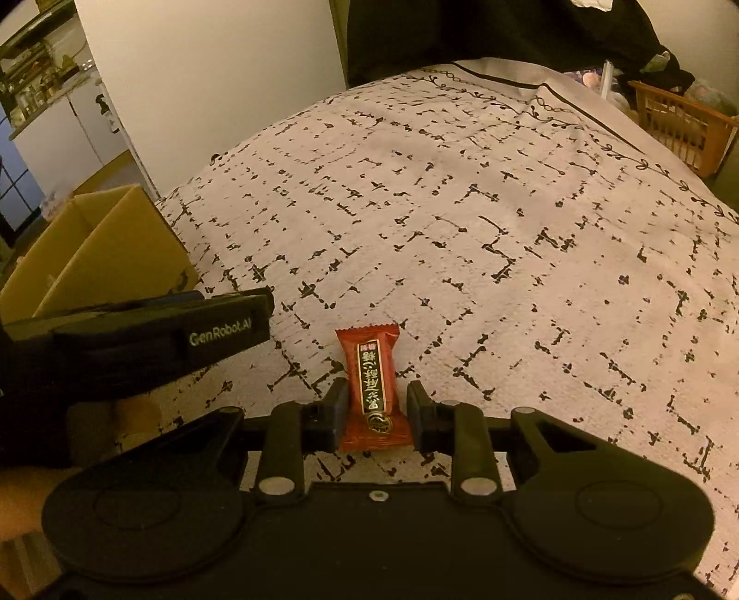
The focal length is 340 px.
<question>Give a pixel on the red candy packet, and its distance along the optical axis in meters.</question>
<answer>(374, 388), 0.14 m</answer>
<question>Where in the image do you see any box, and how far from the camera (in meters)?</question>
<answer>(93, 259), 0.15 m</answer>
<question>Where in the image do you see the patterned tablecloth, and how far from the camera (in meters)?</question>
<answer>(462, 208), 0.24 m</answer>
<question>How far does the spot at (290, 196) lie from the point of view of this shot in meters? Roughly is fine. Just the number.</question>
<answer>0.28</answer>
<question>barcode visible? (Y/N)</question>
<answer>N</answer>
